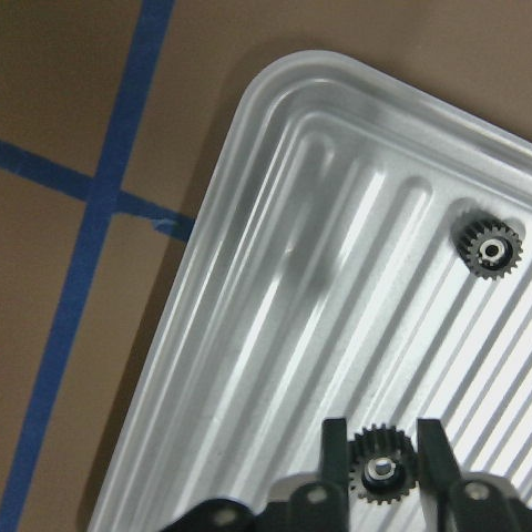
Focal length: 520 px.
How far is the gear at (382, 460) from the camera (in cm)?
17.6
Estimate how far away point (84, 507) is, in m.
0.234
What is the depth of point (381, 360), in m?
0.215
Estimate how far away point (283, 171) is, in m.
0.190
